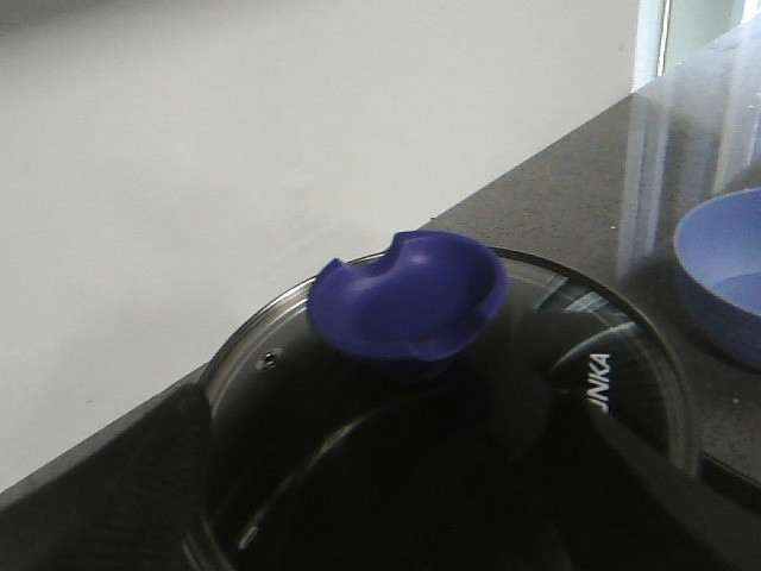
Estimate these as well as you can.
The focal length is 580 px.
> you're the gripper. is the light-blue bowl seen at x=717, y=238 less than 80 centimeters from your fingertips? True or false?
true
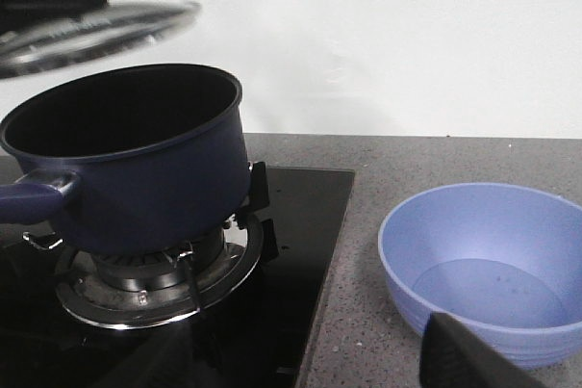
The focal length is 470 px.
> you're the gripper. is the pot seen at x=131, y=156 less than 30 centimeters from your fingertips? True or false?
true
